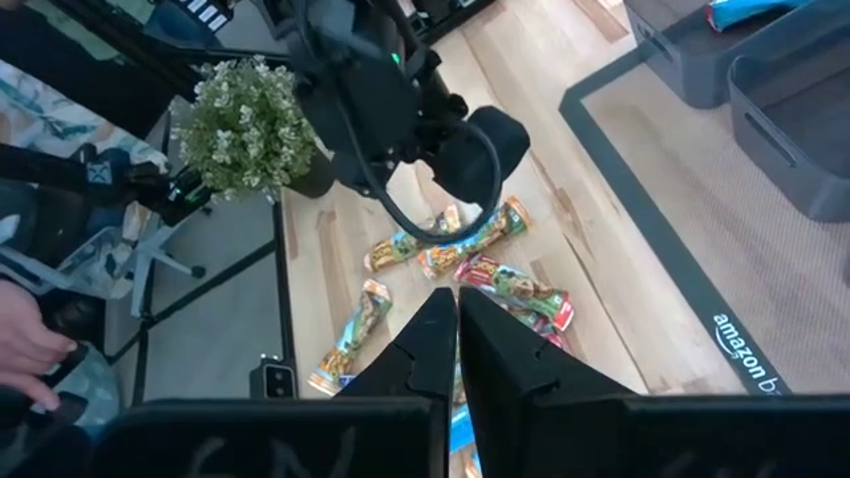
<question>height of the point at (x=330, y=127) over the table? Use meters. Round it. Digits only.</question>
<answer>0.27</answer>
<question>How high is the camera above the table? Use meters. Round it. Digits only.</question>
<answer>0.41</answer>
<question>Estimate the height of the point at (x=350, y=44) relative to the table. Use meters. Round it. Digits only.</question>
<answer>0.30</answer>
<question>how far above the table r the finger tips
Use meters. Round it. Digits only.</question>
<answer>0.32</answer>
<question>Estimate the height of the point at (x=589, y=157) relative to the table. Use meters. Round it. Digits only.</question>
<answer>0.00</answer>
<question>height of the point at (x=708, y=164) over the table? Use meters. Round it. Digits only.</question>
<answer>0.00</answer>
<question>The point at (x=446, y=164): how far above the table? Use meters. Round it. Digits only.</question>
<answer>0.20</answer>
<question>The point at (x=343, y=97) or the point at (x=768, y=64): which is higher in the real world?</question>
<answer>point at (x=343, y=97)</answer>
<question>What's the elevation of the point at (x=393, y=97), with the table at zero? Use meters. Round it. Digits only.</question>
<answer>0.27</answer>
